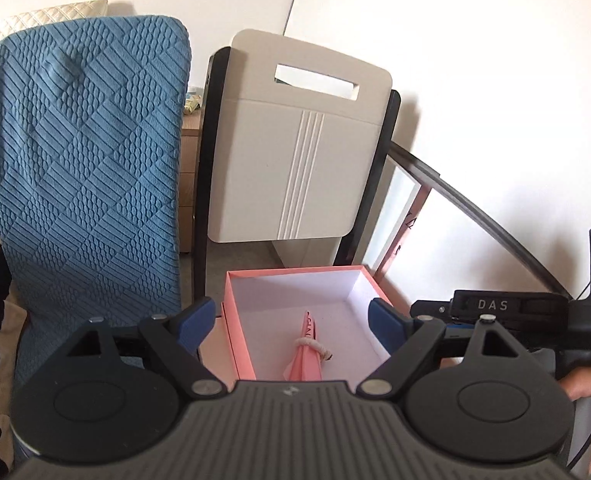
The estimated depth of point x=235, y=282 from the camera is 52 centimeters.
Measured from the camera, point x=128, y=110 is 34 centimeters away.
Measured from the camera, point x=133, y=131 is 36 centimeters away.
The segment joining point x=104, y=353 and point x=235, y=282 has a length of 46 centimeters.
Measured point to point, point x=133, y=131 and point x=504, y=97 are 62 centimeters apart.
